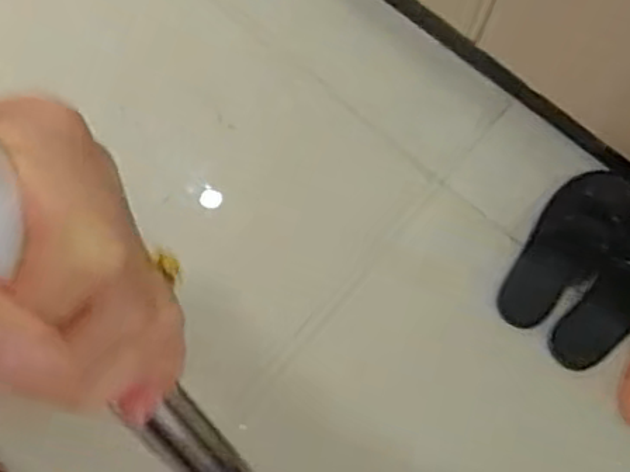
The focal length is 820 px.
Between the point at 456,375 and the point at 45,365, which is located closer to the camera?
the point at 45,365

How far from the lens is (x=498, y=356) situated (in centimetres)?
104.9

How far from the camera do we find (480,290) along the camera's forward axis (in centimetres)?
108.8

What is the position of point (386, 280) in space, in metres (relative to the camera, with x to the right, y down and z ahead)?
(0.094, 0.059, 1.091)

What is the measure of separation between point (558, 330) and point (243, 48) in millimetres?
578

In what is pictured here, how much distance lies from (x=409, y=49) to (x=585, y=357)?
48.3 cm

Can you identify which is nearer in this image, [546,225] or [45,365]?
[45,365]

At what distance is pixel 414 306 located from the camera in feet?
3.529

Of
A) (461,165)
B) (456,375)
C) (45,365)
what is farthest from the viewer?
(461,165)

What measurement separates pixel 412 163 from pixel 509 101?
16.1 centimetres

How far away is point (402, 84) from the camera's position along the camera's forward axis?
1.155m

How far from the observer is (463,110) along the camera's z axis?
3.756ft

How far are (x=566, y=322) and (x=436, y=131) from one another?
0.310 meters

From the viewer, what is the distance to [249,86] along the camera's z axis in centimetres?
116.0

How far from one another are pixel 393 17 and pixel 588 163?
0.346 metres

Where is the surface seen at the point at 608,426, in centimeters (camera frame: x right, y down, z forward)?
(36.3, 23.6, 102.5)

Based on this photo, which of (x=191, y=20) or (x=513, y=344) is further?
(x=191, y=20)

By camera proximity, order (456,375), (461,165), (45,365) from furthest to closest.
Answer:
(461,165) → (456,375) → (45,365)

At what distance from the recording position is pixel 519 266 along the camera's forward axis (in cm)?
109.3

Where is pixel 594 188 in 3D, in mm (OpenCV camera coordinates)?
(372, -63, 1105)

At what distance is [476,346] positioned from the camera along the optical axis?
105.3 cm

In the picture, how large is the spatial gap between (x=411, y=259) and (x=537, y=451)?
0.290 m

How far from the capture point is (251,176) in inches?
44.68
